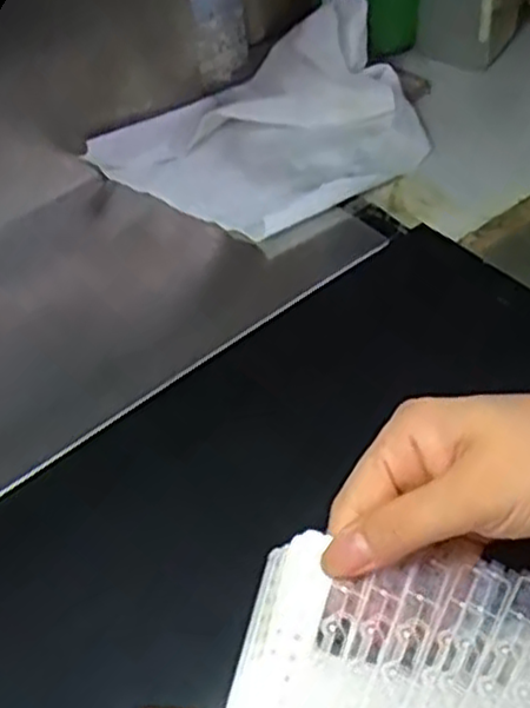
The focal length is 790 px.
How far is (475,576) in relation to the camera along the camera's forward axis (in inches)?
10.95

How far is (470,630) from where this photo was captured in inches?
10.46

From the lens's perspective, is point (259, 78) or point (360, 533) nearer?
point (360, 533)

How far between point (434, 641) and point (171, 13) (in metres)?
0.380

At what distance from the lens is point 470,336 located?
0.424 m

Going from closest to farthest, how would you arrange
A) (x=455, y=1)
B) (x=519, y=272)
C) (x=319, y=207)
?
(x=519, y=272) → (x=319, y=207) → (x=455, y=1)

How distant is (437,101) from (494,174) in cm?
7.5

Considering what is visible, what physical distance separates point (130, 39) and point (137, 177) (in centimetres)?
7.8

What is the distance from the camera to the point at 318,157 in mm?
491

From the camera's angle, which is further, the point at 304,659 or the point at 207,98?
the point at 207,98

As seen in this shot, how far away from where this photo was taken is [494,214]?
45.3 centimetres

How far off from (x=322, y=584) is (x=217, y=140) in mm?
329

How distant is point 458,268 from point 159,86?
216mm

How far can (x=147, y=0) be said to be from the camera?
1.510 ft

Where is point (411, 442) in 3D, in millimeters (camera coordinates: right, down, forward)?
(52, 31, 275)

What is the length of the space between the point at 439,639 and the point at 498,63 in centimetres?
42.6

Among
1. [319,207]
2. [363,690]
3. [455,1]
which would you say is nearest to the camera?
[363,690]

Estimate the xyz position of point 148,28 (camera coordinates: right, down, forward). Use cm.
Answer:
(-6.7, -18.7, 47.0)

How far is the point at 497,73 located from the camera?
0.547 meters

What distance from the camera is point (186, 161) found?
507 mm

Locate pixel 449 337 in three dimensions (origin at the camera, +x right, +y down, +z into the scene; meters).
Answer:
(0.101, -0.009, 0.430)

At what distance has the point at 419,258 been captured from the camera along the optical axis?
0.429m
